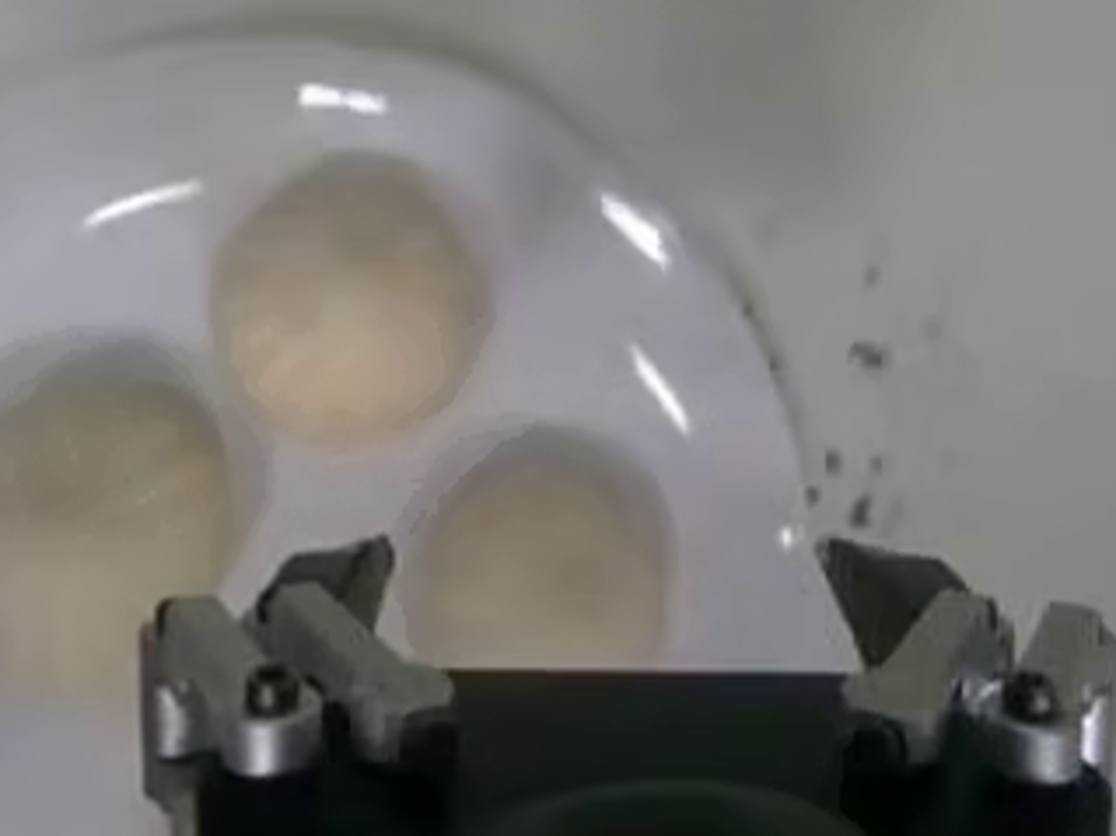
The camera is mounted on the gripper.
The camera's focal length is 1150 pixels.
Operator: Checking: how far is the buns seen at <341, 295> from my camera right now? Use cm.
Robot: 34.4 cm
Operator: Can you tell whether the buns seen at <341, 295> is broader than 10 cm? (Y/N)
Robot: N
